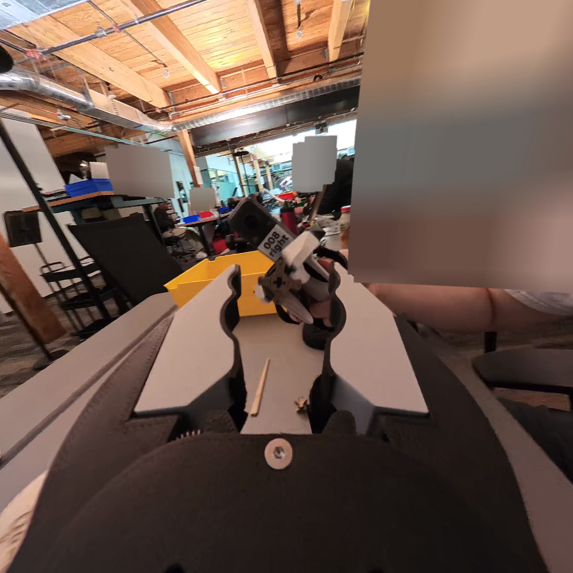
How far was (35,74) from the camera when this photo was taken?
2.932 metres

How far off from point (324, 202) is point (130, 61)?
16.187 ft

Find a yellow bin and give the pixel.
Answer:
[214,276]

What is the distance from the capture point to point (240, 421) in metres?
0.289

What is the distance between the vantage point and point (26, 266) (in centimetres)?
369.9

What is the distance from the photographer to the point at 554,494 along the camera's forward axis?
0.178 m

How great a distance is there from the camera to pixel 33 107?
3824 mm

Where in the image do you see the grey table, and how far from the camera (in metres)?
(279, 347), 0.413 metres

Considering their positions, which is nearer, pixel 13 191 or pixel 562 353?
pixel 562 353

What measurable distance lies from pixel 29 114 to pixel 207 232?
3541mm

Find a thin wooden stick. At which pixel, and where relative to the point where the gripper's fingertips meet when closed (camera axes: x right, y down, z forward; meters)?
(260, 387), offset (-0.035, 0.153, 0.176)

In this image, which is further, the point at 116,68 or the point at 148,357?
the point at 116,68

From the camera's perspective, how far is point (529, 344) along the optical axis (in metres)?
1.226

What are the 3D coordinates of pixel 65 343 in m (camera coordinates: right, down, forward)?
(-2.109, 0.542, 2.291)

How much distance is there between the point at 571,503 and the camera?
0.173 m

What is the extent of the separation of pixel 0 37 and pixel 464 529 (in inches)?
198.93

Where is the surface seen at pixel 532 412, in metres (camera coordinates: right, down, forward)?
(0.360, 0.184, 0.352)

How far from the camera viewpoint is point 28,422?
35.7cm

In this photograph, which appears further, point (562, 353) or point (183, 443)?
point (562, 353)

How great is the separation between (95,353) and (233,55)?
6051mm
